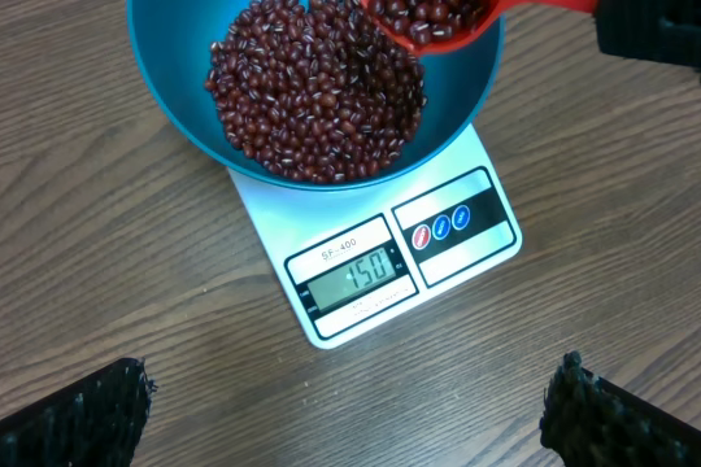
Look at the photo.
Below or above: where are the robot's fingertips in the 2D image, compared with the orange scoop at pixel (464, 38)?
In the 2D image, the robot's fingertips are below the orange scoop at pixel (464, 38).
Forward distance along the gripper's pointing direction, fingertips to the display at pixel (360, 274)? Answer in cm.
15.2 centimeters from the fingertips.
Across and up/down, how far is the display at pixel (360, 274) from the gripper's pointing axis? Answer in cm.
To center the display at pixel (360, 274) on the tool axis, the gripper moves 0.4 centimeters right and 6.4 centimeters down.
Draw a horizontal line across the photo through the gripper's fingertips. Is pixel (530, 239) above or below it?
Pixel (530, 239) appears above the gripper's fingertips in the photo.
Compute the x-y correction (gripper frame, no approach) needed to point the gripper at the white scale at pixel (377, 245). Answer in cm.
Aligning the claw with the white scale at pixel (377, 245) in the gripper's own frame takes 1.4 centimeters right and 4.8 centimeters down.
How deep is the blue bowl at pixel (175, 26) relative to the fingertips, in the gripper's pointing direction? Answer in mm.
Something like 164 millimeters.
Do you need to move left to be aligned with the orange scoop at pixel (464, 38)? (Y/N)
N
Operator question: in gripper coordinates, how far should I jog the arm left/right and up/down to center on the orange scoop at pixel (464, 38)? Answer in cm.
Move the gripper 3.8 centimeters right and 7.0 centimeters up.
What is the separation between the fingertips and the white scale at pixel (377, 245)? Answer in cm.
Something like 16.8 centimeters.
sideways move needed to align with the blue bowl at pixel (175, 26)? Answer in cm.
8.9 centimeters left, approximately.
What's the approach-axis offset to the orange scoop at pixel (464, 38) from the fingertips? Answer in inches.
Something like 3.4 inches.
